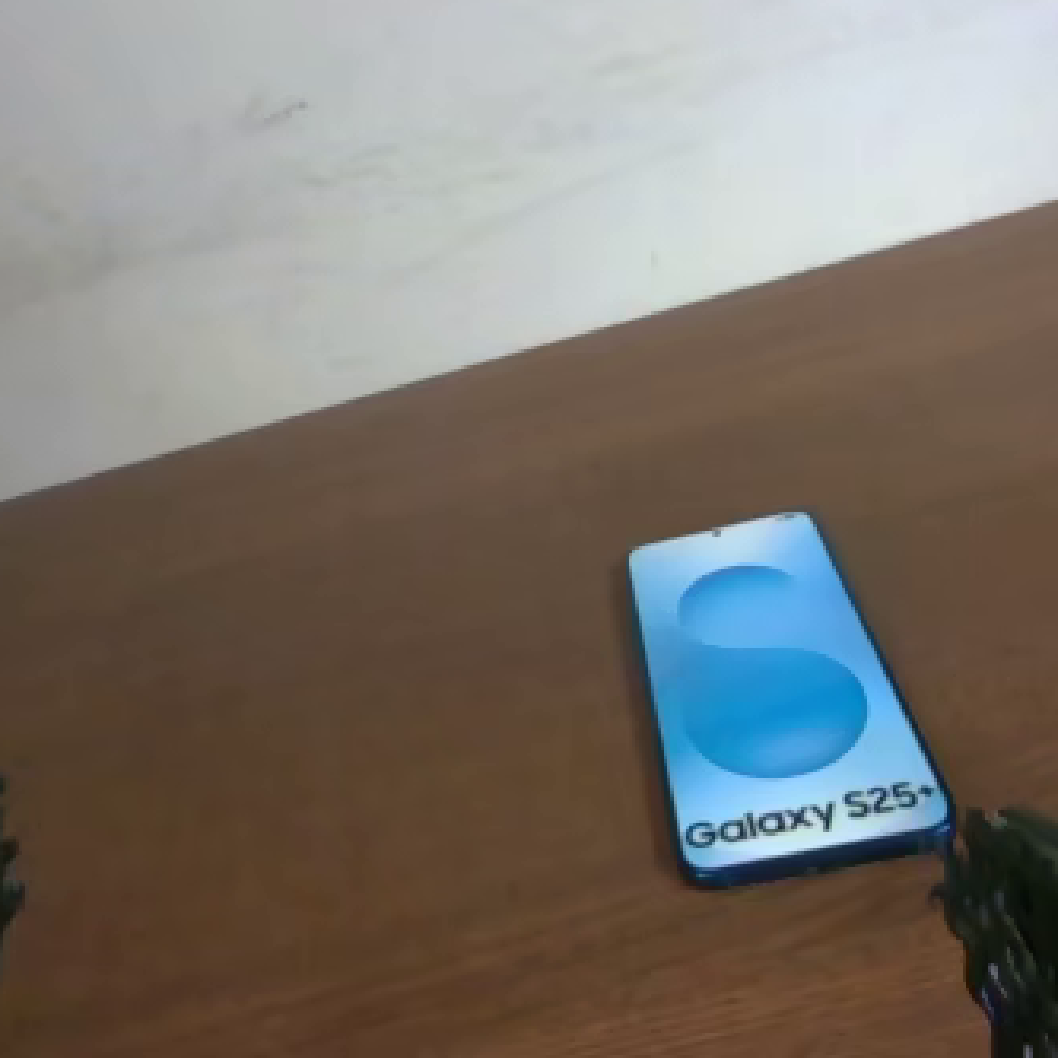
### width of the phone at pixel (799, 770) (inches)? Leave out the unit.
2.9

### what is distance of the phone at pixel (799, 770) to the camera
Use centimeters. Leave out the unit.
29.7

